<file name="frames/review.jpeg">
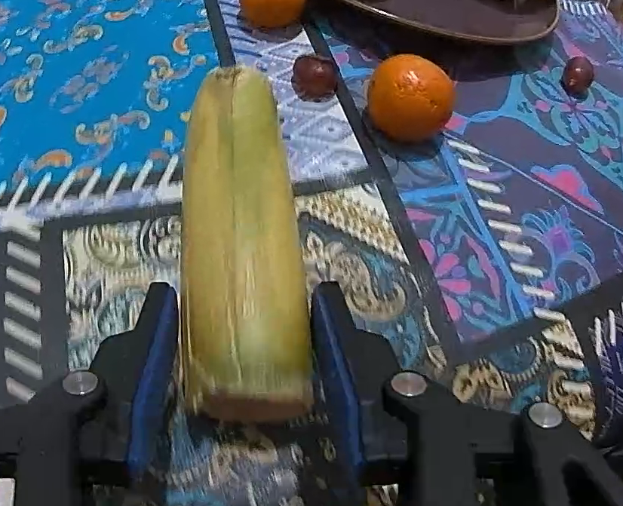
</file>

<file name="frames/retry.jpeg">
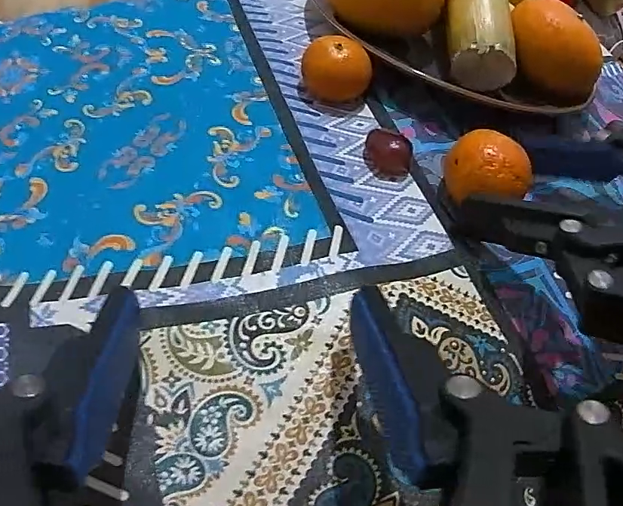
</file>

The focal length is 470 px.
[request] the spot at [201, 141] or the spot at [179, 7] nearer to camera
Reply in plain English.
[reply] The closer one is the spot at [201, 141].
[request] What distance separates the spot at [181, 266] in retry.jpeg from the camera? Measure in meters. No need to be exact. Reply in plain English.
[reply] I'd estimate 0.15 metres.
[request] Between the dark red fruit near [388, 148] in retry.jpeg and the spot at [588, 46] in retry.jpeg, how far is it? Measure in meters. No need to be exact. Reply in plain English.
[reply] They're about 0.14 metres apart.
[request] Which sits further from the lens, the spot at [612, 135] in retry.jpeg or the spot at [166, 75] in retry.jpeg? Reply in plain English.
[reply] The spot at [166, 75] in retry.jpeg, I'd say.
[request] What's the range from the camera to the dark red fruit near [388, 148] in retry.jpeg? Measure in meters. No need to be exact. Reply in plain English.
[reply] Estimated at 0.18 metres.
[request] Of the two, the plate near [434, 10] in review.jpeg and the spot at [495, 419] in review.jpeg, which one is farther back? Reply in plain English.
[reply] My answer is the plate near [434, 10] in review.jpeg.
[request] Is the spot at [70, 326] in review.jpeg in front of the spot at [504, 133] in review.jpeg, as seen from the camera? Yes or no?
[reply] yes
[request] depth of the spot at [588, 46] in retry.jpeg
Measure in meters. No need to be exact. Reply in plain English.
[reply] I'd estimate 0.20 metres.
